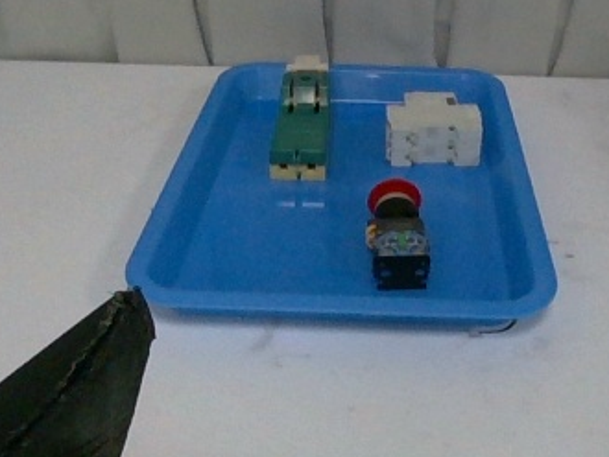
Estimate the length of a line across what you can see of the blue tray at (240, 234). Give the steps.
Actual size ≈ 26.1 cm
Edges: (166, 183), (536, 204)
Size in pixels = √((536 − 166)² + (204 − 183)²) = 371 px
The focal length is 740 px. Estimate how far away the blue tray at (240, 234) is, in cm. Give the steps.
Distance = focal length × actual size ÷ size in pixels = 740 × 26.1 ÷ 371 = 52.1 cm
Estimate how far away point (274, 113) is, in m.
0.679
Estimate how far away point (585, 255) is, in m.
0.520
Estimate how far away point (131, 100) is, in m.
0.699
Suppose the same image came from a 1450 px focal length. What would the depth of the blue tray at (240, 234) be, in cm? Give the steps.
Distance = focal length × actual size ÷ size in pixels = 1450 × 26.1 ÷ 371 = 102.0 cm
